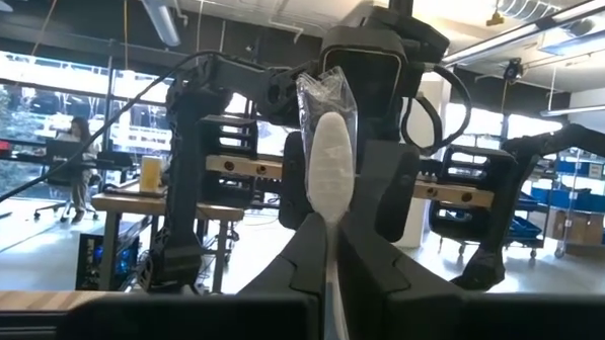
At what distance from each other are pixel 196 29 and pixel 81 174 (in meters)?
2.147

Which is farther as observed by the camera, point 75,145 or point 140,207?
point 75,145

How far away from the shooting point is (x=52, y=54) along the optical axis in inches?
147.87

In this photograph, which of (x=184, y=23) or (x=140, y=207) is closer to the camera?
(x=140, y=207)

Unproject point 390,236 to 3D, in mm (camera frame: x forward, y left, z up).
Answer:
(191, -51, -39)

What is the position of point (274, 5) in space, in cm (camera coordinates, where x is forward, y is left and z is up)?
(382.2, 33.3, 193.2)

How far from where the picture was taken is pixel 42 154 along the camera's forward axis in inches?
130.67

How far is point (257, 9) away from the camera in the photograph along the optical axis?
12.883 feet

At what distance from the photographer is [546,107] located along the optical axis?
4.875 metres

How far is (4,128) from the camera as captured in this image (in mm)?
3694

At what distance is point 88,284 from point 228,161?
2.312 metres

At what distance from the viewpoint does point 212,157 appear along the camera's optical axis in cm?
21.2

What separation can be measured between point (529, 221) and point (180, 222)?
549.4 centimetres

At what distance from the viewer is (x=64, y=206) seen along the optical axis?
3691 mm

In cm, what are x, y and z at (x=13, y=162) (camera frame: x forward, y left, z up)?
(354.6, 316.4, 8.4)

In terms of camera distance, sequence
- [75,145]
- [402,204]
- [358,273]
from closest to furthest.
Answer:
[358,273]
[402,204]
[75,145]

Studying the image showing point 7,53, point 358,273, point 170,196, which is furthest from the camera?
point 7,53

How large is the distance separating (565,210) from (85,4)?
6.777 meters

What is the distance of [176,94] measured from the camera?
0.472m

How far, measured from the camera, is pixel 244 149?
0.211m

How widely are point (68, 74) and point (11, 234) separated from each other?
186.9 centimetres

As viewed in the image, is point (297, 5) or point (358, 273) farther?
point (297, 5)

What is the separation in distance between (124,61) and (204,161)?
4.421 meters
